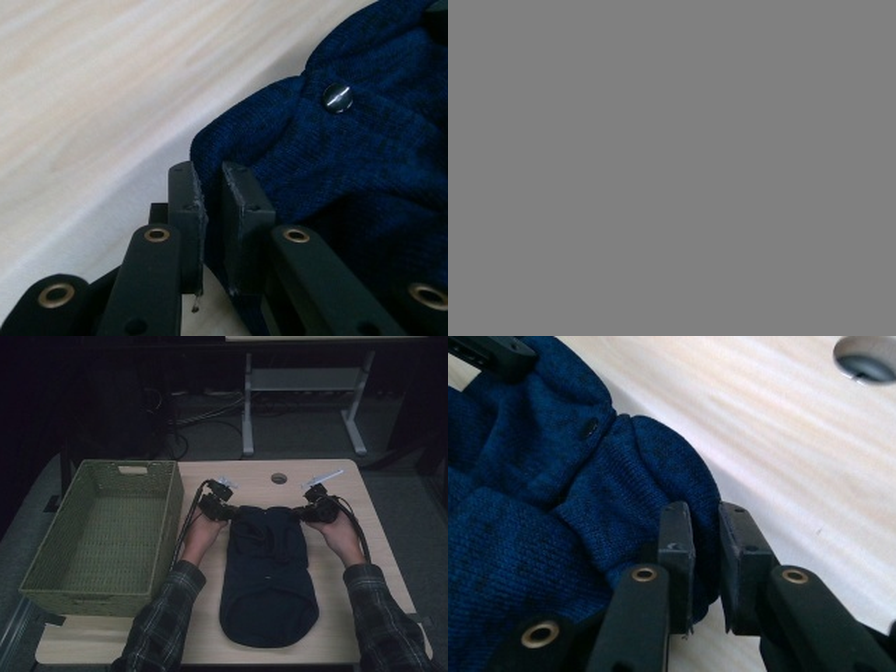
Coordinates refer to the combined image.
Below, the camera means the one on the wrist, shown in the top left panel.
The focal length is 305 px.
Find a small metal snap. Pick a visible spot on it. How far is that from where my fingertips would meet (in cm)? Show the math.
Where the fingertips would meet: at (206, 188), depth ≈ 11.4 cm
Small metal snap: at (336, 98), depth ≈ 11.4 cm
Ahead = object depth - fingertip depth = 11.4 - 11.4 = 0.0 cm
Right of the fingertips ≈ 4.9 cm
Down from the fingertips ≈ -3.4 cm
Total distance = √(ahead² + right² + down²) = √(0.0² + 4.9² + (-3.4)²) = 6.0 cm
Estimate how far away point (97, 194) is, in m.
0.150
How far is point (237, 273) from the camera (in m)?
0.079
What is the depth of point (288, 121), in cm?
11.0
